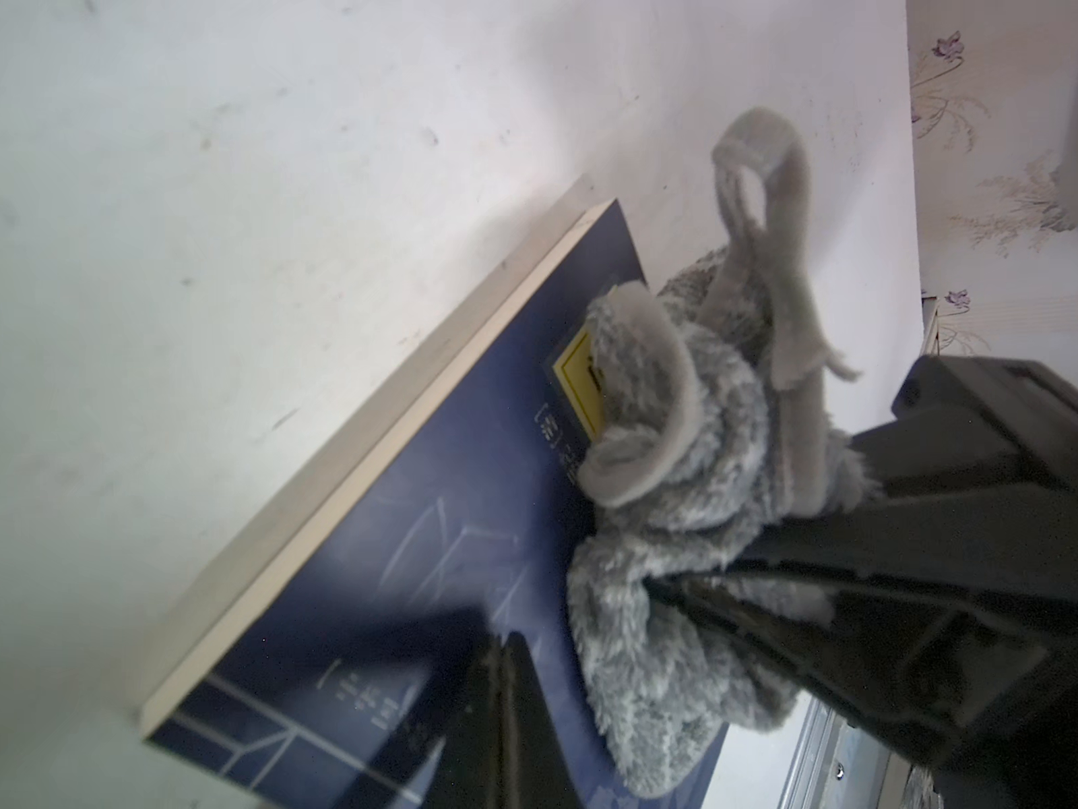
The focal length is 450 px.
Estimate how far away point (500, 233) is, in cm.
10.0
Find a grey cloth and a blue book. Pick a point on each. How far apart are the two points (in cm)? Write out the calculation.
Grey cloth: at (705, 369), depth ≈ 8.8 cm
Blue book: at (413, 543), depth ≈ 8.3 cm
Gap across the image ≈ 6.3 cm
Depth gap = 8.8 − 8.3 = 0.5 cm
Distance = √(gap across the image² + depth gap²) = √(6.3² + 0.5²) = 6.3 cm
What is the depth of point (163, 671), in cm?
6.7
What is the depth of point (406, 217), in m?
0.085
